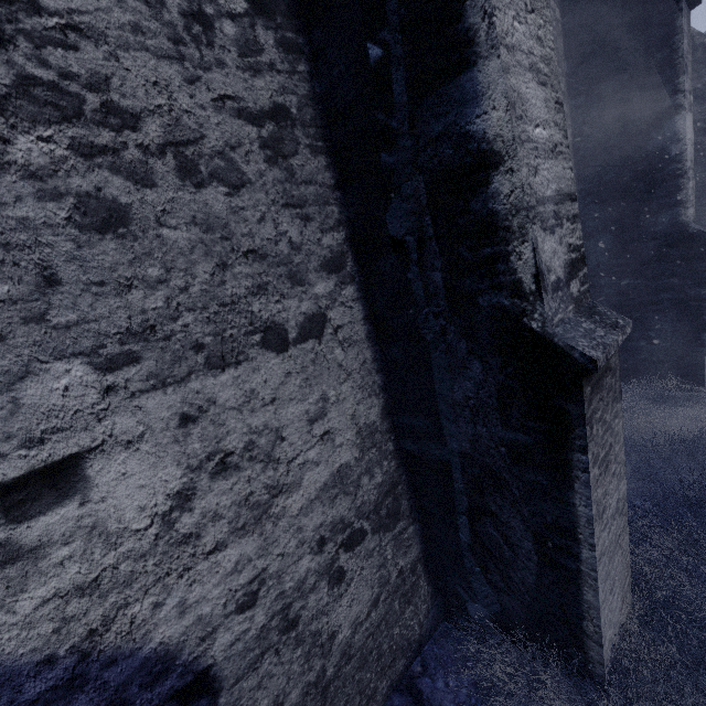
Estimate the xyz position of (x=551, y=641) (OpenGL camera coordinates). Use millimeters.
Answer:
(1184, -1725, -2111)

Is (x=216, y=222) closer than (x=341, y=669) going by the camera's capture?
Yes

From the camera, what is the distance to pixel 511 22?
1403 millimetres

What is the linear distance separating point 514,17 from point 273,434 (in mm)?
2121

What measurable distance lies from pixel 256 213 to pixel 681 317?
5385 mm

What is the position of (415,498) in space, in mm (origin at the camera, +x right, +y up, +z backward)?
(461, -1072, -2609)

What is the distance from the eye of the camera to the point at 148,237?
147 cm

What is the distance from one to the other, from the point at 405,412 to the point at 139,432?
1539 millimetres

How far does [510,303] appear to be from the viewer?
5.31ft

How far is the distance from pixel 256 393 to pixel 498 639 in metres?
2.32

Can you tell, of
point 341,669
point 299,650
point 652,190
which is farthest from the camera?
point 652,190

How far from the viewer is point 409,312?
2.06 meters

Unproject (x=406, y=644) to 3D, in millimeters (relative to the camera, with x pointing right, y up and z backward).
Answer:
(390, -2125, -2570)

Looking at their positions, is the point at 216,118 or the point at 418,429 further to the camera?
the point at 418,429

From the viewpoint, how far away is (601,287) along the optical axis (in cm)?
499

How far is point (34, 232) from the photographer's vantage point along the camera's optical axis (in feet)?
4.07

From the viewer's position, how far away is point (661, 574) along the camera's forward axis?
2387 mm

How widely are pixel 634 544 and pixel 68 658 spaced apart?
359cm

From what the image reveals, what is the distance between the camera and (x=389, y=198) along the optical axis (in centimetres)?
191

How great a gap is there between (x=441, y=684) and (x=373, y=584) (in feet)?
3.00

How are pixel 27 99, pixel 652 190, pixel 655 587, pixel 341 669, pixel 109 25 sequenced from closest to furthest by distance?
pixel 27 99
pixel 109 25
pixel 341 669
pixel 655 587
pixel 652 190

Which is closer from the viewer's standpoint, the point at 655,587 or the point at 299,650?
the point at 299,650

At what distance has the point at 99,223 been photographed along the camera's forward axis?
4.46 ft
